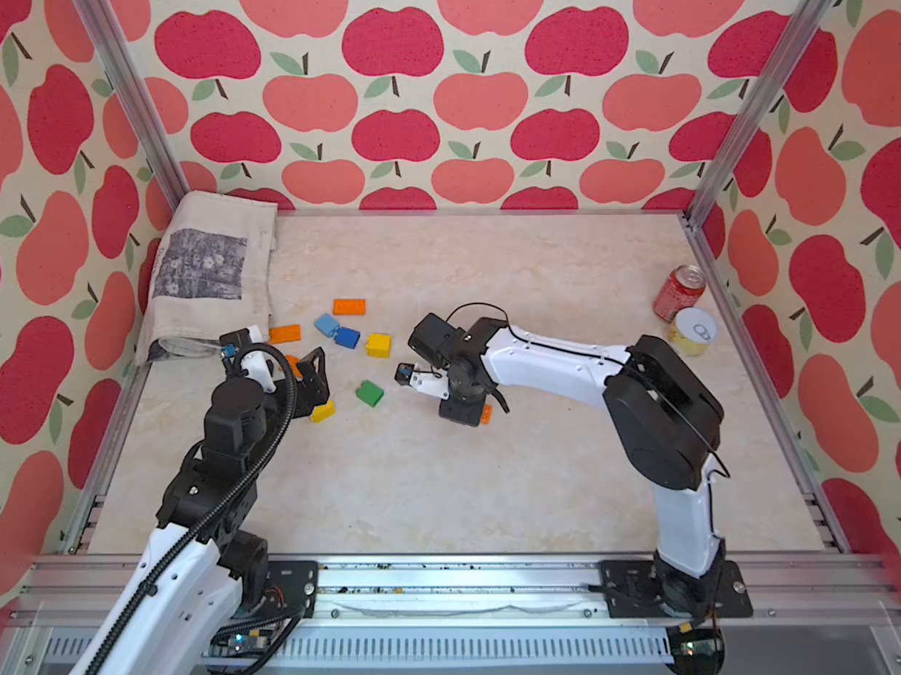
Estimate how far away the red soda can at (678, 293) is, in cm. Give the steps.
True span ≈ 12.7 cm
Endpoints: (659, 320), (698, 266)
Apparent span = sqrt((698 - 659)^2 + (320 - 266)^2) = 67 px
Focal length ≈ 530 px
Distance from the camera = focal length * true span / apparent span = 530 * 12.7 / 67 = 100.5 cm
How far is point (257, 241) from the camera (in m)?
1.144
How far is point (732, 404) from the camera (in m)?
0.933
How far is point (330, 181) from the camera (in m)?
1.218
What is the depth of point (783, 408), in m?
0.974
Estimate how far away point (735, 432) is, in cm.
90.8
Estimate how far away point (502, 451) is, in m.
0.887
